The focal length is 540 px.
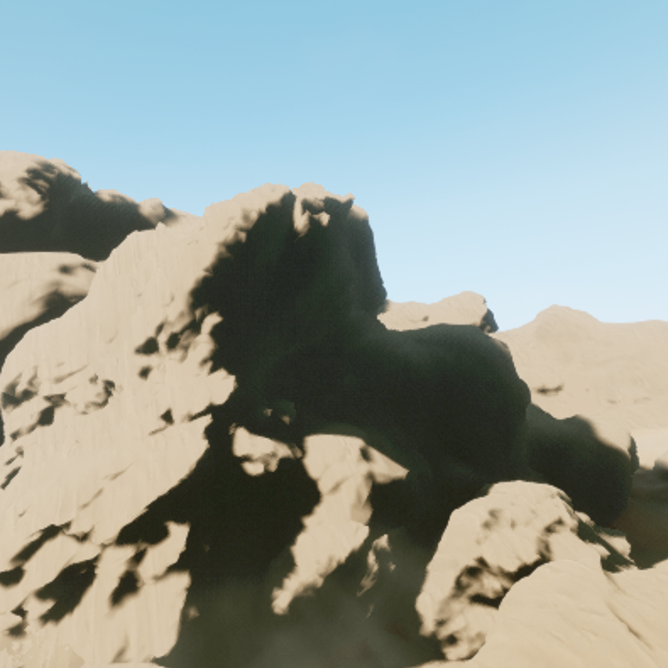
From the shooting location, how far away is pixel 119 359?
55.0 metres

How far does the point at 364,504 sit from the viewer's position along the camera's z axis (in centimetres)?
4617

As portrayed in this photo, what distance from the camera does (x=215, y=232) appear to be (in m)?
50.5

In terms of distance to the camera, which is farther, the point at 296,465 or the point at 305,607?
the point at 296,465

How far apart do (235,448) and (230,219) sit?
21094 mm

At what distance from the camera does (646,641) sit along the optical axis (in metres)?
24.6

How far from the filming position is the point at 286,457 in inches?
1830

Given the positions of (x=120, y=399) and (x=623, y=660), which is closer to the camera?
(x=623, y=660)

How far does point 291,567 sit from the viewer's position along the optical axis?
4180cm

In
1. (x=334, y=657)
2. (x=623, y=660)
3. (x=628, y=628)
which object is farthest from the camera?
(x=334, y=657)

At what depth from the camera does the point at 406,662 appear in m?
42.9

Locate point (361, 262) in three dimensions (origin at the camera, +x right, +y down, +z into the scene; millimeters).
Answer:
(3502, -9131, 69860)

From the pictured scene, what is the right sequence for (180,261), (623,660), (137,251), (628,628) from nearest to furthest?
(623,660)
(628,628)
(180,261)
(137,251)

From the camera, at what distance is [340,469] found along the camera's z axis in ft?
155

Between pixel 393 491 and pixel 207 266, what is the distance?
26.4 meters

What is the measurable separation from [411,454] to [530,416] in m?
29.5

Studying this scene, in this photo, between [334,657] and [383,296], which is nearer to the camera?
[334,657]

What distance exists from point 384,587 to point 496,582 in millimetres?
8938

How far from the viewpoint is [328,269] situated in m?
56.2

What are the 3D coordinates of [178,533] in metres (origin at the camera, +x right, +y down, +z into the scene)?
(-11.21, 14.40, 39.03)

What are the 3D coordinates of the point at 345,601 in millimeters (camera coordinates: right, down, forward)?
(931, 20931, 42363)

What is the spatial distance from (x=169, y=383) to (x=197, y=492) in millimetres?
12658

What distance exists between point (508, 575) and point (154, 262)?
46.4 metres
